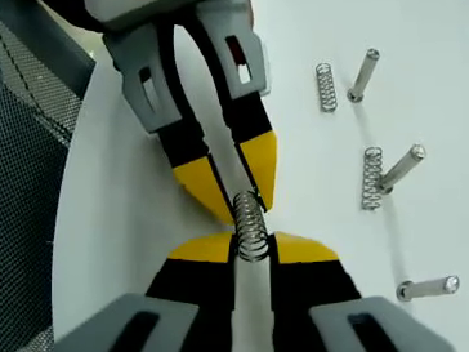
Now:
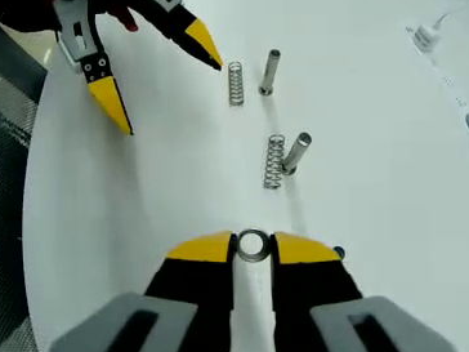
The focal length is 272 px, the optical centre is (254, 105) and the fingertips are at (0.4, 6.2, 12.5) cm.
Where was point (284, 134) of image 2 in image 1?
[380, 147]
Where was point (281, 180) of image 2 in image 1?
[380, 200]
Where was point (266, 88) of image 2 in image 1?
[356, 94]
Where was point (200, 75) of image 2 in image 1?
[286, 77]
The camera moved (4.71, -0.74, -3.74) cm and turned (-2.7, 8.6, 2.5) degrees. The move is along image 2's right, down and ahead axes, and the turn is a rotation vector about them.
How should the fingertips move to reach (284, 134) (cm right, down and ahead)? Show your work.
Same point in image 1: (380, 147)
Lens distortion: too large to triangulate
Depth by eye ≈ 27.3 cm
Right of the camera = (x − centre x) × depth ÷ focal length = (284 − 254) × 27.3 ÷ 272 = 3.0 cm
Down from the camera = (y − centre y) × depth ÷ focal length = (134 − 105) × 27.3 ÷ 272 = 2.9 cm
From the fingertips = (right, down, depth) − fingertips = (3.0, 2.9, 27.3) − (0.4, 6.2, 12.5) = (2.6, -3.3, 14.8) cm
Is that point where the fingertips would close? no
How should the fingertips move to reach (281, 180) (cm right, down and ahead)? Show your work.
Same point in image 1: (380, 200)
Lens distortion: too large to triangulate
Depth by eye ≈ 24.4 cm
Right of the camera ≈ 2.5 cm
Down from the camera ≈ 6.9 cm
From the fingertips = (right, down, depth) − fingertips = (2.5, 6.9, 24.4) − (0.4, 6.2, 12.5) = (2.1, 0.7, 11.9) cm
Is that point where the fingertips would close? no
